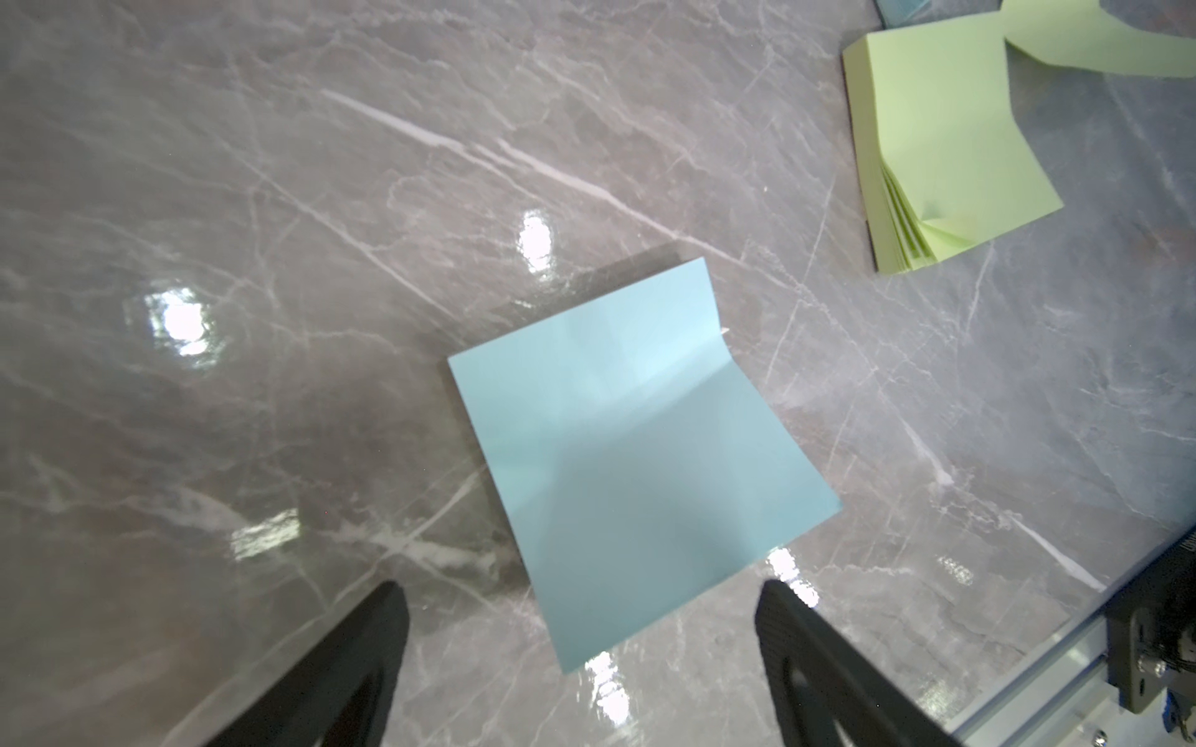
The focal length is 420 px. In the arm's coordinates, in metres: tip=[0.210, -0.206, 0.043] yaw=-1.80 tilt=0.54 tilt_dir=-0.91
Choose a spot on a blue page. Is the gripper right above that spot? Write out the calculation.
Blue page: pixel (600, 504)
Spot straight below the gripper: (583, 600)
Gap right in the image ~ 0.008 m
Gap up in the image ~ 0.016 m
Image right, in the arm's axes = (cos(yaw), sin(yaw)) = (cos(-1.80), sin(-1.80)) = (-0.227, -0.974)
Image up, in the arm's axes = (-sin(yaw), cos(yaw)) = (0.974, -0.227)
Move = gap right * image right + gap up * image up = 0.008 * (-0.227, -0.974) + 0.016 * (0.974, -0.227) = (0.014, -0.011) m
Goal = tip + move = (0.210, -0.206) + (0.014, -0.011) = (0.224, -0.217) m
Distance to move = sqrt(0.014**2 + (-0.011)**2) = 0.018 m
Lined up (within 0.02 m)? 0.018 < 0.02, so yes
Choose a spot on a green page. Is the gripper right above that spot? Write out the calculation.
Green page: pixel (1065, 32)
Spot straight below the gripper: (583, 600)
Gap right in the image ~ 0.239 m
Gap up in the image ~ 0.184 m
Image right, in the arm's axes = (cos(yaw), sin(yaw)) = (cos(-1.80), sin(-1.80)) = (-0.227, -0.974)
Image up, in the arm's axes = (-sin(yaw), cos(yaw)) = (0.974, -0.227)
Move = gap right * image right + gap up * image up = 0.239 * (-0.227, -0.974) + 0.184 * (0.974, -0.227) = (0.125, -0.275) m
Goal = tip + move = (0.210, -0.206) + (0.125, -0.275) = (0.335, -0.481) m
Distance to move = sqrt(0.125**2 + (-0.275)**2) = 0.302 m
Lined up (within 0.02 m)? 0.302 >= 0.02, so no
